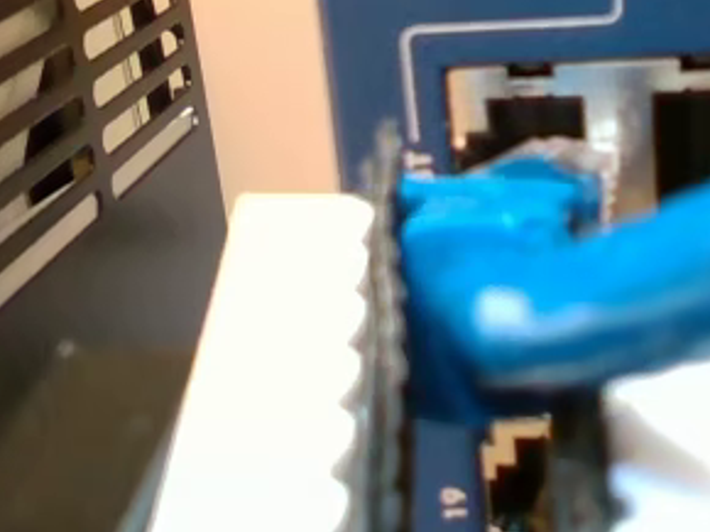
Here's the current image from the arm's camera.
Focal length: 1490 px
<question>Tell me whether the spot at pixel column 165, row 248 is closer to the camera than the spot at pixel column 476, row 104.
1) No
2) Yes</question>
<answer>1</answer>
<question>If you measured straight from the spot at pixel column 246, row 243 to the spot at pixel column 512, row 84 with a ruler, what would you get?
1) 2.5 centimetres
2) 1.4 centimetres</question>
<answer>1</answer>
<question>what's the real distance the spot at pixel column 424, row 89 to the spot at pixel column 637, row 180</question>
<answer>1.8 centimetres</answer>
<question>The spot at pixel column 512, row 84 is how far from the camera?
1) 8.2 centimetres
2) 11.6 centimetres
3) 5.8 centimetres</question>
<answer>2</answer>
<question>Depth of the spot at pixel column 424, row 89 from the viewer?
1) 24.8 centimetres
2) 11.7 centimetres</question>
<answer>2</answer>
